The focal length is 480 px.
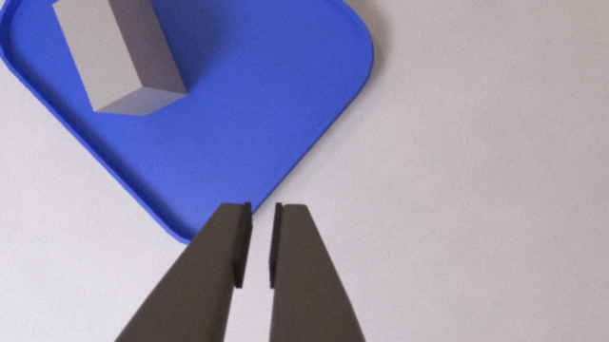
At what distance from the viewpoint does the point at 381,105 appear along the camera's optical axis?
33.4cm

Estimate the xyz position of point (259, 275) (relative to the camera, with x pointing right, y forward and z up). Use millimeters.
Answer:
(-34, 366, -79)

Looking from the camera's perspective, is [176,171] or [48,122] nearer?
[176,171]

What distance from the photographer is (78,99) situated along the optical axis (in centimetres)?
39.4

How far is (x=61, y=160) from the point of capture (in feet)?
1.330

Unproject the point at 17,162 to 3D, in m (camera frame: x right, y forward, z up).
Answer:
(-0.249, 0.417, 0.007)

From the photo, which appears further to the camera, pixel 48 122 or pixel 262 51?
pixel 48 122

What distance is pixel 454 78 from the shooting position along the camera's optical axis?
321 mm

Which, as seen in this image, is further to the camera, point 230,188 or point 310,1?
point 230,188

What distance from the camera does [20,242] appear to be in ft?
1.384

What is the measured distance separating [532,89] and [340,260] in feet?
0.569

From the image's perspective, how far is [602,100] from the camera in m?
0.299

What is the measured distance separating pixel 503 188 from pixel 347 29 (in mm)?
151

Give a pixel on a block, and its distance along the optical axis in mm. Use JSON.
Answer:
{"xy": [120, 55], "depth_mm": 313}

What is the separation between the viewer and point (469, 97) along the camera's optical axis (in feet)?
1.048

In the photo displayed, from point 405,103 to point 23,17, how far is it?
0.324 metres

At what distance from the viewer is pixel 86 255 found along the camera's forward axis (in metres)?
0.405

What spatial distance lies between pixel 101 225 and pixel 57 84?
0.123 meters

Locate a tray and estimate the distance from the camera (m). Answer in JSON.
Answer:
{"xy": [230, 106], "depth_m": 0.360}
